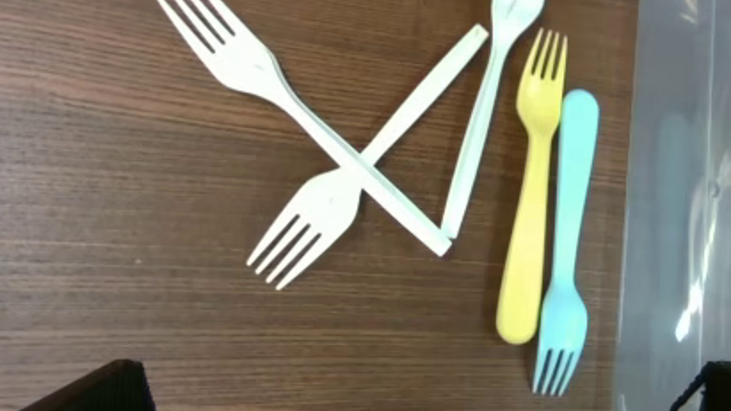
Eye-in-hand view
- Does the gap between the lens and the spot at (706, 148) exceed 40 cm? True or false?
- False
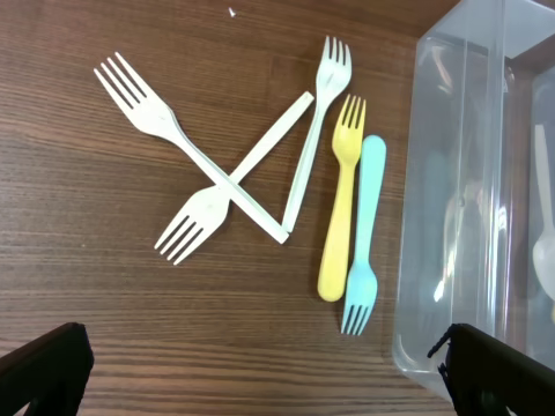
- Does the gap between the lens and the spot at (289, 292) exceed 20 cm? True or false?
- True
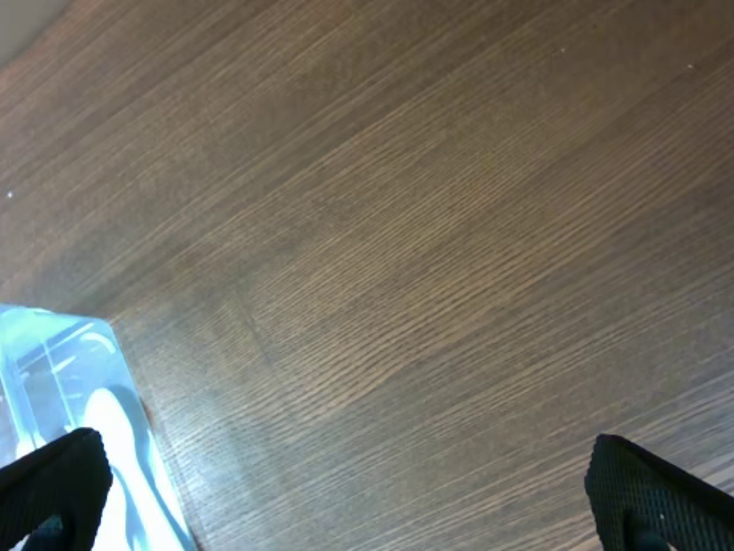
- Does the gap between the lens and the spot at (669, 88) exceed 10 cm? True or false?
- True
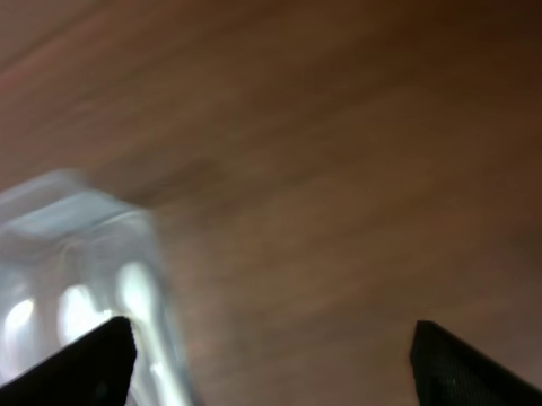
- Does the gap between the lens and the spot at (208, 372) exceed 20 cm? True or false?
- True
